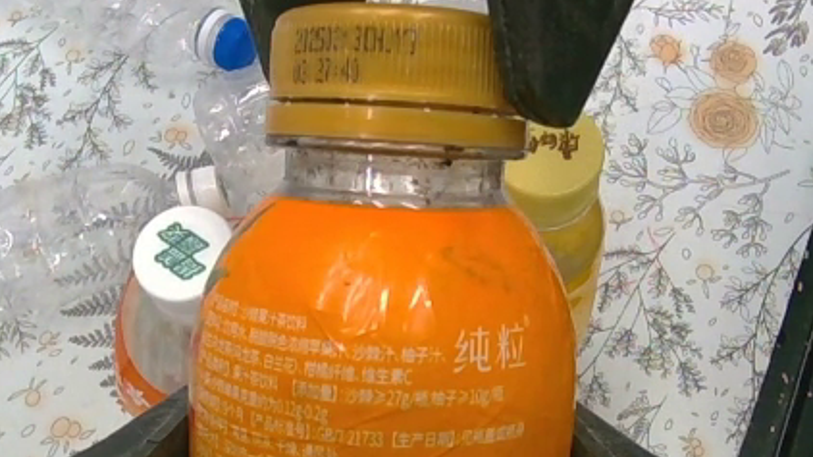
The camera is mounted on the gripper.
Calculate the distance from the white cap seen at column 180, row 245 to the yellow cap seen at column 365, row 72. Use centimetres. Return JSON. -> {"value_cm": 12}
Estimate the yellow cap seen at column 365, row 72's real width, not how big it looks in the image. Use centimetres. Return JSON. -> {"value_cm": 2}
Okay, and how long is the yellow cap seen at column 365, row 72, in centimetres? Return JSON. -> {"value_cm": 3}
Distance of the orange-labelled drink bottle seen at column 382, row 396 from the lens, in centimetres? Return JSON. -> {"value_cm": 10}
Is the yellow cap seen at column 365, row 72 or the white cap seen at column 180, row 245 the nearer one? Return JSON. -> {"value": "yellow cap"}
